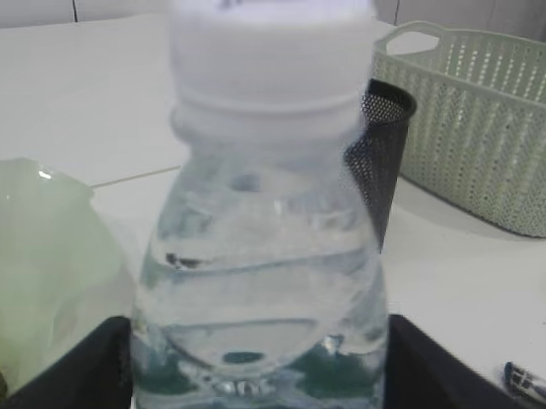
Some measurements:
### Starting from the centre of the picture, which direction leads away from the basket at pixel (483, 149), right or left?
Left.

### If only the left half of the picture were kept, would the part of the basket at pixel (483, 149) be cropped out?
Yes.

